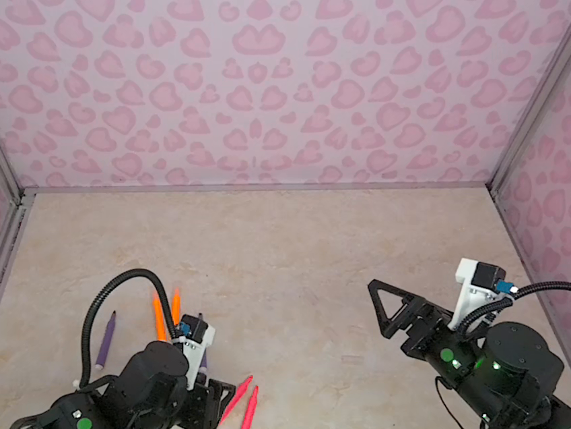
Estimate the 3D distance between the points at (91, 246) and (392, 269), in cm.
66.1
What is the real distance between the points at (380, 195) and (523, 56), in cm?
40.7
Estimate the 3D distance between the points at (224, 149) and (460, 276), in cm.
67.9
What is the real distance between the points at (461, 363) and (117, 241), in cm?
77.7
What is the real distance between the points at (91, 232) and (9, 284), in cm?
20.9
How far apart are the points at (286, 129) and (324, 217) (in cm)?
22.3
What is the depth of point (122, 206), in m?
1.212
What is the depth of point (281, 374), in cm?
93.0
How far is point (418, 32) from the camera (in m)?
0.971
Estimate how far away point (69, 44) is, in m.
0.982
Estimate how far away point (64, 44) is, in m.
0.982
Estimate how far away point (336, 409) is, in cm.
88.8
